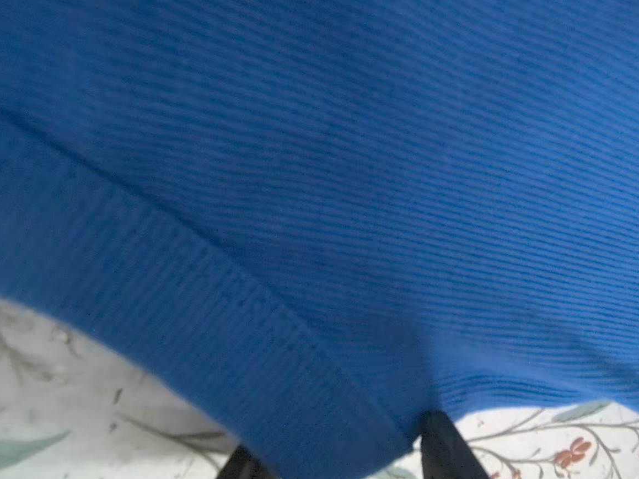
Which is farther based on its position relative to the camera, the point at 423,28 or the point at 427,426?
the point at 427,426

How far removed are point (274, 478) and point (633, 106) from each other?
4.37 inches

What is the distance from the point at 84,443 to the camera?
9.1cm

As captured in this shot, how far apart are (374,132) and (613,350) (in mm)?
98

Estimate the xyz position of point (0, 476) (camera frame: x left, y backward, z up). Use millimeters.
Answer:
(69, -91, -49)

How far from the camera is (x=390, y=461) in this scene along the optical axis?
9.5 centimetres

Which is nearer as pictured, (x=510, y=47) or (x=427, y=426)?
(x=510, y=47)

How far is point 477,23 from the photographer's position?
0.065 m

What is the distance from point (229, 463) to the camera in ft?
0.258

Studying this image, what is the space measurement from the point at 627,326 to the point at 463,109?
0.274 feet

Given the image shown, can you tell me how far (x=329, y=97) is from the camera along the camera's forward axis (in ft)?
0.225

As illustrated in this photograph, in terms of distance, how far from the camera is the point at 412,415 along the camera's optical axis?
96 mm

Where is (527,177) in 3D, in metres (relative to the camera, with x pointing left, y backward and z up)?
(-0.047, -0.078, 0.013)

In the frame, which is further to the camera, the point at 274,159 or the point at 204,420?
the point at 204,420

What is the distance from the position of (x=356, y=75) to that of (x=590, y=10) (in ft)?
0.156

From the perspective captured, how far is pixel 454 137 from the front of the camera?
0.074 m

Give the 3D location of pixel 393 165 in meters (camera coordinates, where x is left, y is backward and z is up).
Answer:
(-0.015, -0.075, 0.014)

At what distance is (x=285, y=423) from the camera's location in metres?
0.084

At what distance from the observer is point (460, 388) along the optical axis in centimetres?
9.8

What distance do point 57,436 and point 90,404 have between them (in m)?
0.011

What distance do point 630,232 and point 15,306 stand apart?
0.137 meters
